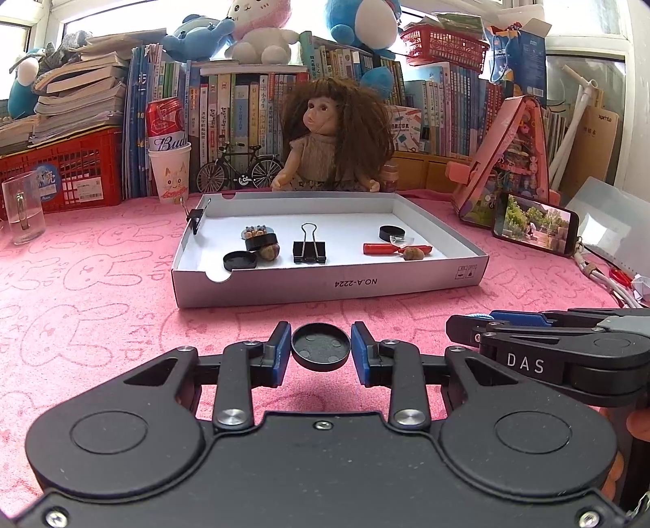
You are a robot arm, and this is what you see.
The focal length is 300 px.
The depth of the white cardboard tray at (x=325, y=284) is 245 millimetres.
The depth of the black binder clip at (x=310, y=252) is 313 millimetres.
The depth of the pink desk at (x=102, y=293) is 228 millimetres.
